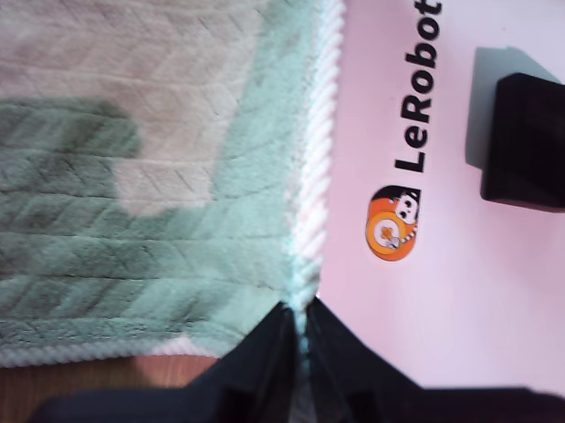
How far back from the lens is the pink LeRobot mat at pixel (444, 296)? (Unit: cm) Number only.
26.4
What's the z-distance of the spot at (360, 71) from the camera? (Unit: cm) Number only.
25.7
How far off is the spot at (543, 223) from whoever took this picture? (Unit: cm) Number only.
28.4
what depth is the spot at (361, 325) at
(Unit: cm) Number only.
25.1
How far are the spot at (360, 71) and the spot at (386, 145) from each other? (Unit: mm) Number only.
48
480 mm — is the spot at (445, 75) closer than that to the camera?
Yes
